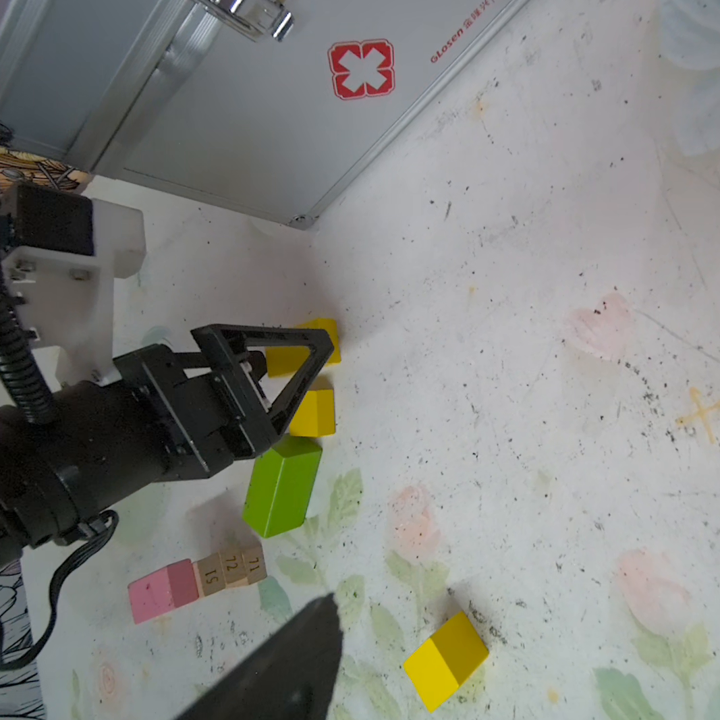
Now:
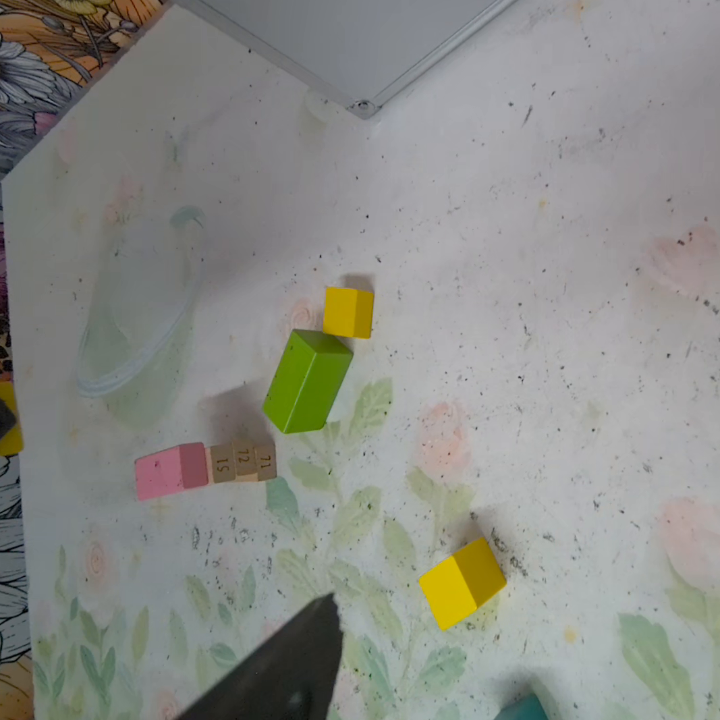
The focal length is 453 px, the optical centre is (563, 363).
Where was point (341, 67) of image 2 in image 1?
[272, 193]
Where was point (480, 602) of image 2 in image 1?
[465, 675]
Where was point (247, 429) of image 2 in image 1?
[235, 533]
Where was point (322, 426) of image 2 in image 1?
[302, 522]
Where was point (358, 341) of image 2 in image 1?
[325, 437]
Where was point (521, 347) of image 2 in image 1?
[471, 426]
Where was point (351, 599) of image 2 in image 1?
[350, 687]
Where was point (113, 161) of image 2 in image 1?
hidden
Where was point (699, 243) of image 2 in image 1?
[613, 310]
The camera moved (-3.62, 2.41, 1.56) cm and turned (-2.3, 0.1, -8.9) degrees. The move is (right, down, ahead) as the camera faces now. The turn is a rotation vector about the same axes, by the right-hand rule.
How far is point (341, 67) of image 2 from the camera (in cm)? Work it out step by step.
In image 1: (272, 193)
Lens distortion: small, but non-square pixels can throw off triangulation
Depth ≈ 27.2 cm
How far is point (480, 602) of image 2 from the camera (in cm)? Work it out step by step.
In image 1: (465, 675)
Lens distortion: small, but non-square pixels can throw off triangulation
Depth ≈ 24.2 cm
